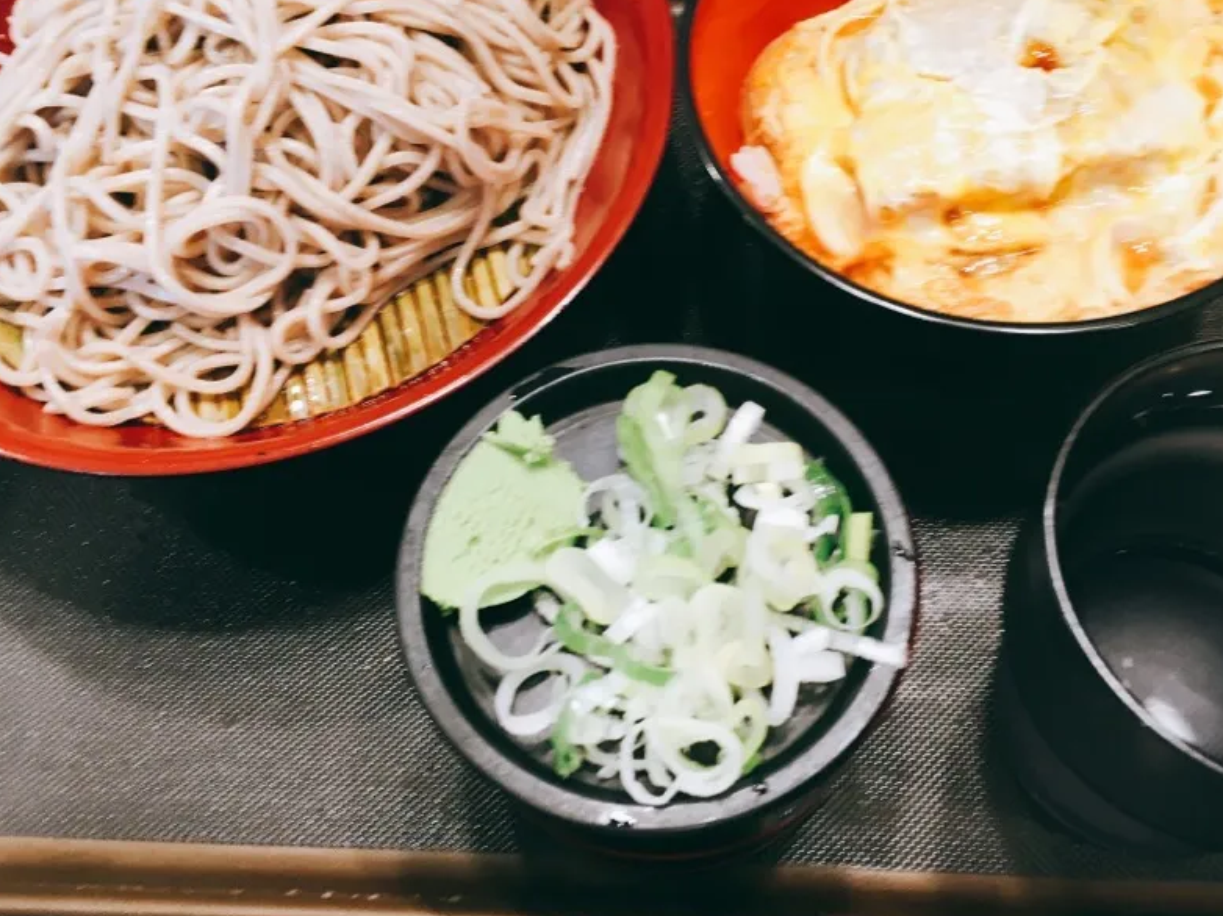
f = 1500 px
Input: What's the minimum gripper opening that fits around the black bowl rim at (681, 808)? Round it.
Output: 9 cm
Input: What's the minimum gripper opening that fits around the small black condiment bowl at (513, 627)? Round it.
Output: 9 cm
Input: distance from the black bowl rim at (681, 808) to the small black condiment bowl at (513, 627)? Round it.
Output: 5 cm
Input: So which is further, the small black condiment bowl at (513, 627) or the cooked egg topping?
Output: The cooked egg topping
